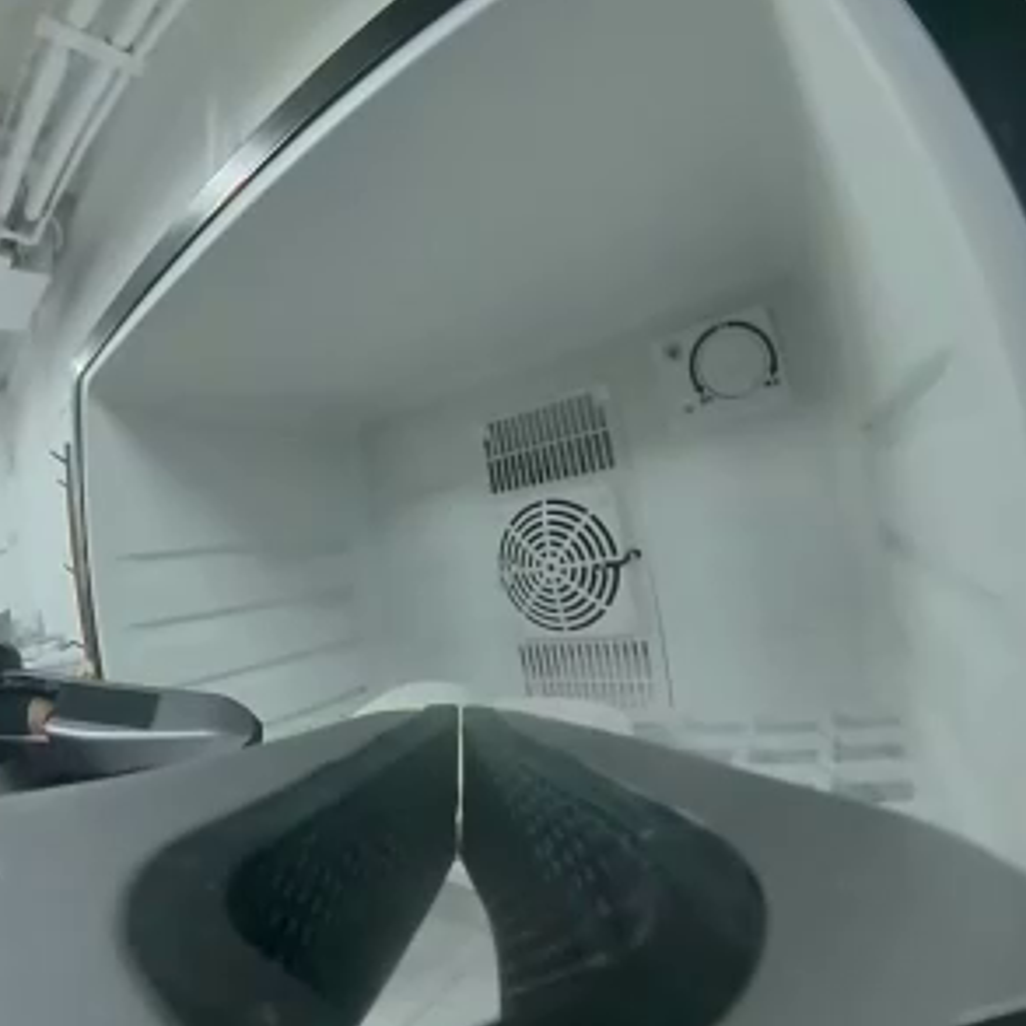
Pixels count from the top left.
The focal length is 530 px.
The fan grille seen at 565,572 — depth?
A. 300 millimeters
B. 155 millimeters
A
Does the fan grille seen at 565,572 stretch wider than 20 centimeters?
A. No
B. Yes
A
